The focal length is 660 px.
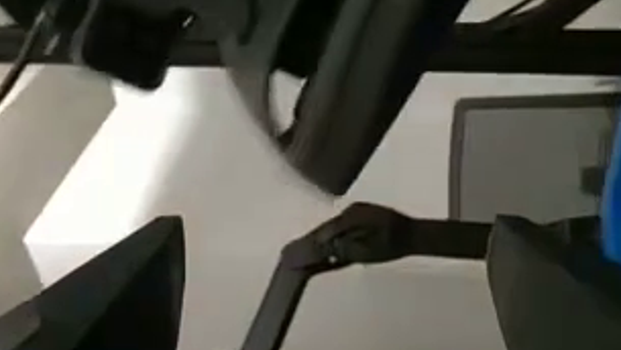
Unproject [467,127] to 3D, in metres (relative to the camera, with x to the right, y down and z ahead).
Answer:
(0.476, -0.149, 2.040)

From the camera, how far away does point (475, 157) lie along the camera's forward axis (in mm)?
2018

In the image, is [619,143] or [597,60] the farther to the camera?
[597,60]

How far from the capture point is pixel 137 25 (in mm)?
313

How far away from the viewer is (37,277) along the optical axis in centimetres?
368.6

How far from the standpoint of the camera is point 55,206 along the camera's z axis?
3.65 m

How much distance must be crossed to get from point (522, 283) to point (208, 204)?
348.7 centimetres

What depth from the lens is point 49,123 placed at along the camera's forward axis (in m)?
3.64

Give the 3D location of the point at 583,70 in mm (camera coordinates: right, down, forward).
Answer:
(257, -100, 631)

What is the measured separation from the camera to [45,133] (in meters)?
3.61

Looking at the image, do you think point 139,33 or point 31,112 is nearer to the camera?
point 139,33

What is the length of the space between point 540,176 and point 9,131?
263.5cm

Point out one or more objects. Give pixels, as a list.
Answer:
- held slide [391,7]

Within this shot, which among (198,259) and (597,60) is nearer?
(597,60)

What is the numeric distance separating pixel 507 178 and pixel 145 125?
2.44 metres

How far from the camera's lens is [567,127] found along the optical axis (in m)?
2.02

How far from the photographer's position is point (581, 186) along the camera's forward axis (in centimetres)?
197.7

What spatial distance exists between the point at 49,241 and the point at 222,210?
0.96 meters
